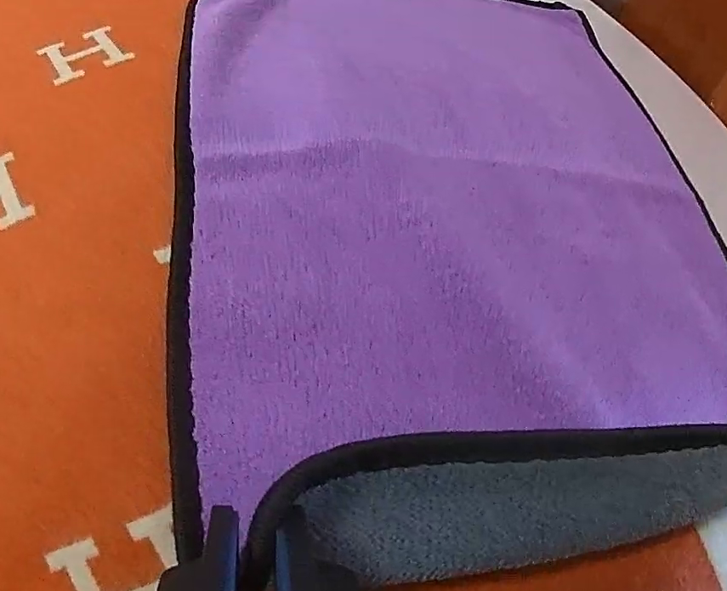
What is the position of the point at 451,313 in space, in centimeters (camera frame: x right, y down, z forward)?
(3.1, 0.6, 18.2)

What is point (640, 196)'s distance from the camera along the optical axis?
25.0 cm

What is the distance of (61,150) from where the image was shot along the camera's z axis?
0.196 meters

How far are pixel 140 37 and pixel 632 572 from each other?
33.7 centimetres

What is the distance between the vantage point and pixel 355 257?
0.185m

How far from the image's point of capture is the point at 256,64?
233mm

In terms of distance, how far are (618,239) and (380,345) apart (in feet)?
0.449

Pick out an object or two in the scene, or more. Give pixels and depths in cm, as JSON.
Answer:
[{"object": "purple towel", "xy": [445, 224], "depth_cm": 20.2}]

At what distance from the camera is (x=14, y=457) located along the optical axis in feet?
0.428

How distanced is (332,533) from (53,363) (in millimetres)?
105

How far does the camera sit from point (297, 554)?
0.301 ft

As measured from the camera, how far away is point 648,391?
188 mm

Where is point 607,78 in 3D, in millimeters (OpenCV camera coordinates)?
(174, -153, 312)

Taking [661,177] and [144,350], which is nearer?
[144,350]

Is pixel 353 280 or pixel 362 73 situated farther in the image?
pixel 362 73

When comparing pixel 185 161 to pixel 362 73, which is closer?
pixel 185 161

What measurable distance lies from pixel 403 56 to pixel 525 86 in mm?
71

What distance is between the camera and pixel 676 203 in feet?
0.849
